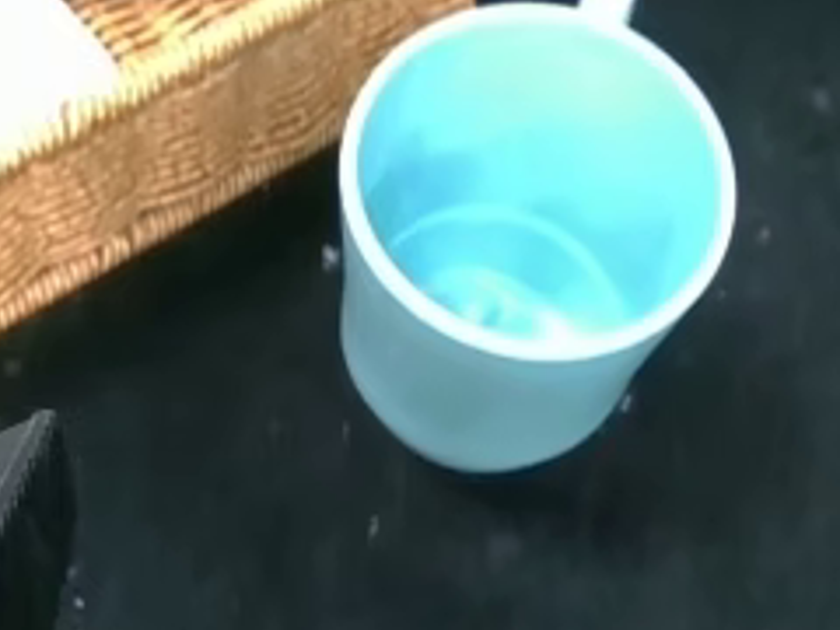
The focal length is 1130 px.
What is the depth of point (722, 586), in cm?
29.5
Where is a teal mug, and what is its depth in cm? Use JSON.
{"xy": [540, 197], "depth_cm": 28.3}
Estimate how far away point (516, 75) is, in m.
0.246
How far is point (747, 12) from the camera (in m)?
0.355
